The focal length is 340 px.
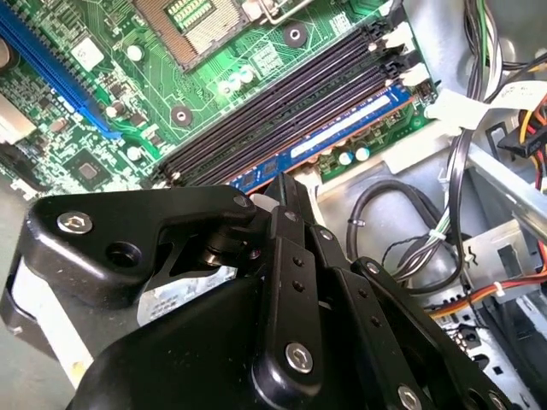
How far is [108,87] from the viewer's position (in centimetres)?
18.2

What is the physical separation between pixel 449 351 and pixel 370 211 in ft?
0.498

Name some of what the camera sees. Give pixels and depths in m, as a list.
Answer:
- ram (342, 132): 0.162 m

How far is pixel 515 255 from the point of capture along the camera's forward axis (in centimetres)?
18.5

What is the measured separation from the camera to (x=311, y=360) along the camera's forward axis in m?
0.064

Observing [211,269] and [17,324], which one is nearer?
[17,324]

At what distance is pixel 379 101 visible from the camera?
16.0 centimetres

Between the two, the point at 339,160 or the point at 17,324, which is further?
the point at 339,160

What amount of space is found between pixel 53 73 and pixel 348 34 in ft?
0.491

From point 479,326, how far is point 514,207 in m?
0.114

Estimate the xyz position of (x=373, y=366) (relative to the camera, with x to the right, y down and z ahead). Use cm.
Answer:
(2.1, 3.3, 6.9)

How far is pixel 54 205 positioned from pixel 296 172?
136 mm

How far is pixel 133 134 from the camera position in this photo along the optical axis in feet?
0.642

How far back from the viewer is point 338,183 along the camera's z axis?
0.223m

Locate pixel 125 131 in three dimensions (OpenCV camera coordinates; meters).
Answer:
(-0.085, -0.042, 0.195)

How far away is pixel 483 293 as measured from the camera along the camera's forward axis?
0.627ft

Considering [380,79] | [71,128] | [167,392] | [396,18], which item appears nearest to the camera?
[167,392]

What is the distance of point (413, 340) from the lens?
0.095 meters
